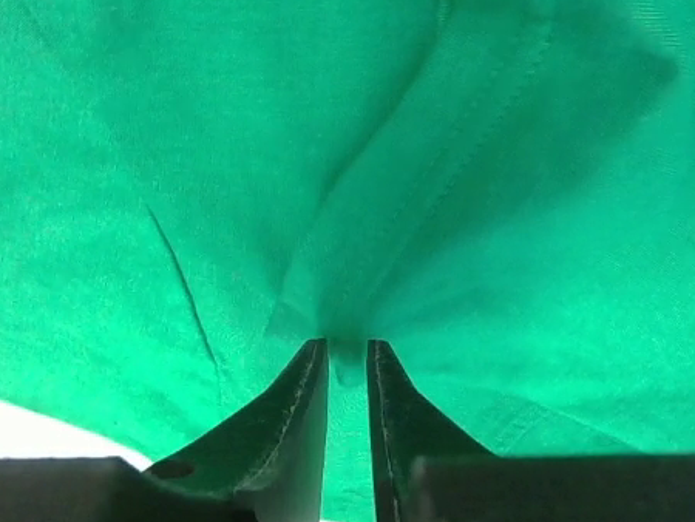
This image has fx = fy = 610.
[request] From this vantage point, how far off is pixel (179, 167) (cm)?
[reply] Approximately 15.8 cm.
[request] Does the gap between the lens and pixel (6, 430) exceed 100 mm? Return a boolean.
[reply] True
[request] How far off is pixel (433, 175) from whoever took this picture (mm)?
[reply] Maybe 148 mm.
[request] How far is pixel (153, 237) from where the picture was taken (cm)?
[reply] It's 17.2 cm away.
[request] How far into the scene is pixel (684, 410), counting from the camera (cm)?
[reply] 18.4 cm.
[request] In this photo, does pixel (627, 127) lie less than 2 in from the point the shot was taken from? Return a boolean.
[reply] False
